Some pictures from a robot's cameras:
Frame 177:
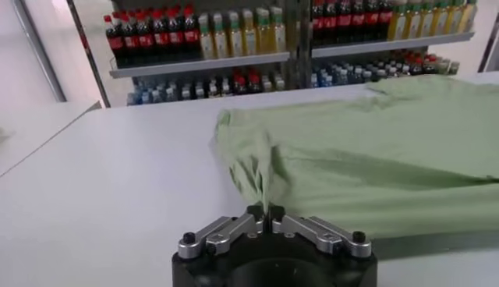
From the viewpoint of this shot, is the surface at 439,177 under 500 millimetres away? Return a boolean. true
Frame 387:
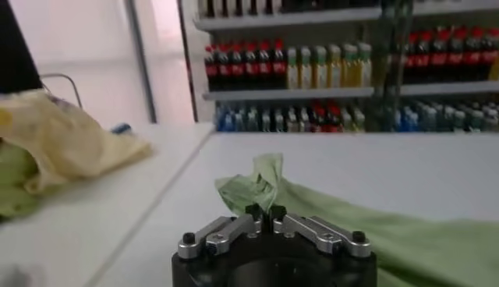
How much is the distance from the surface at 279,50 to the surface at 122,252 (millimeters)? About 1167 millimetres apart.
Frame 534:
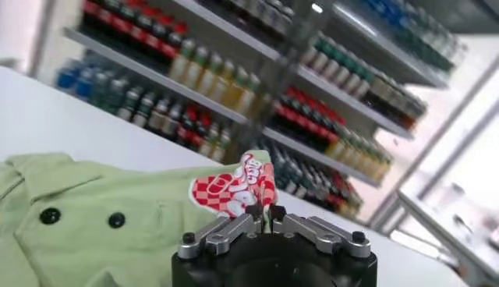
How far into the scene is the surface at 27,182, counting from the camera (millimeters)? Roughly 271 millimetres.
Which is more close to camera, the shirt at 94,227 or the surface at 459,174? The shirt at 94,227 is nearer.
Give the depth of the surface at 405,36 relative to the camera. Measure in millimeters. Approximately 1363 millimetres.
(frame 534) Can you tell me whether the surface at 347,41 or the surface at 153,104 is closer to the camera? The surface at 153,104 sits closer.
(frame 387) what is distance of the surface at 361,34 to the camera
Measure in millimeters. Roughly 1418 millimetres.
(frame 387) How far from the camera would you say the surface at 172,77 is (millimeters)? 1966 millimetres, roughly.
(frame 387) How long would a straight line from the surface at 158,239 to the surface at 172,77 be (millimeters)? Roughly 1841 millimetres in a straight line.
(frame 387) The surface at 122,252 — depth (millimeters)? Roughly 298 millimetres.
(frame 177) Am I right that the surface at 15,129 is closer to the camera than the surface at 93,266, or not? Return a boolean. false
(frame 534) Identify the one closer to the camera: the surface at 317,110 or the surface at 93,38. the surface at 93,38
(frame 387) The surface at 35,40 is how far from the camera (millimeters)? The depth is 1877 millimetres.
